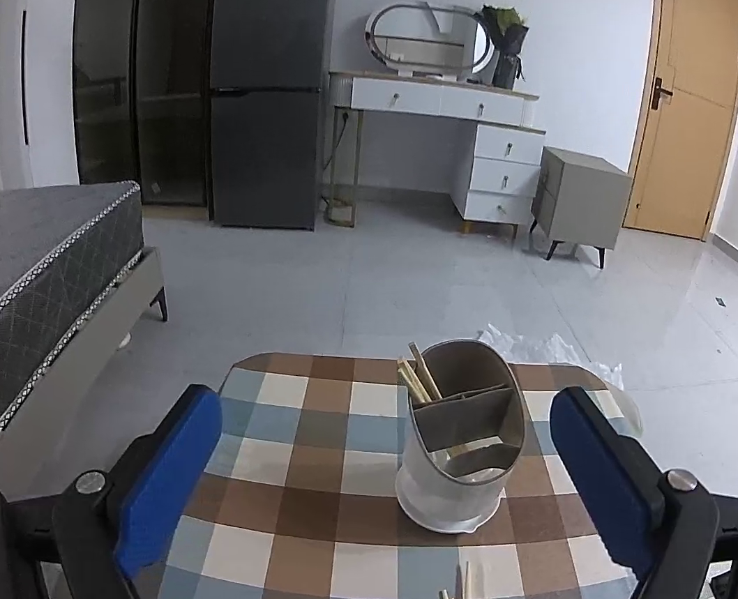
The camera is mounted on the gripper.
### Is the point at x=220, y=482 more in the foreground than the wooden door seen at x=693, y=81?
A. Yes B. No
A

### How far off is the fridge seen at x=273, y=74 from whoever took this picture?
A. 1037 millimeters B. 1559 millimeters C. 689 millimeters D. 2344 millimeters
B

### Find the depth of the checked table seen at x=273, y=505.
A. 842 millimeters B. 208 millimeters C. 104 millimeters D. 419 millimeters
D

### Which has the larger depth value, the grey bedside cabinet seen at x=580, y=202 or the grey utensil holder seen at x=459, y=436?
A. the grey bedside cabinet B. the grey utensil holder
A

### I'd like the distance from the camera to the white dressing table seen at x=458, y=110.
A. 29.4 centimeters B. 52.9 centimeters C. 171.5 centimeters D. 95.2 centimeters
C

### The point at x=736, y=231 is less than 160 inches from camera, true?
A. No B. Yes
B

